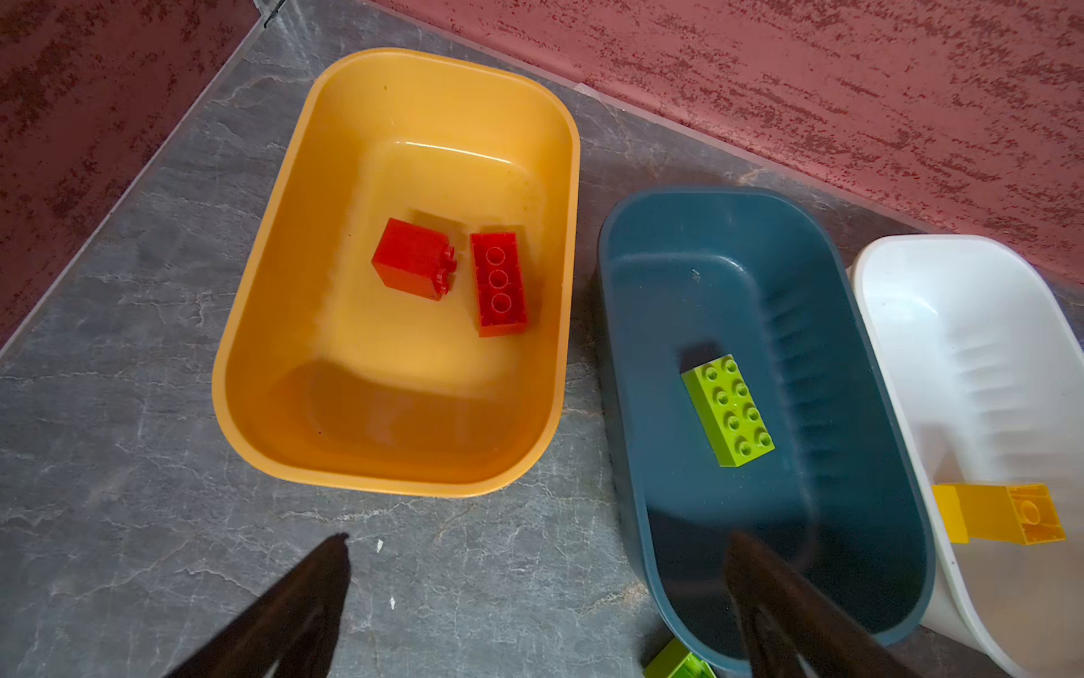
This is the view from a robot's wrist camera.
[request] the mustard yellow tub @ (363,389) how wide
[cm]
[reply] 16.3 centimetres
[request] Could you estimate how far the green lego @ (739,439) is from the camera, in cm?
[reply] 24.9 centimetres
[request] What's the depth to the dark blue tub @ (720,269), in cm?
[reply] 30.5 centimetres
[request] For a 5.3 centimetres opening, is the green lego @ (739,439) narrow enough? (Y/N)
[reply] Y
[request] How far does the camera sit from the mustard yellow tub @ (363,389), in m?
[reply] 0.241 metres
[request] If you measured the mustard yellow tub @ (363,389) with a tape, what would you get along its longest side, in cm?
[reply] 24.4 centimetres
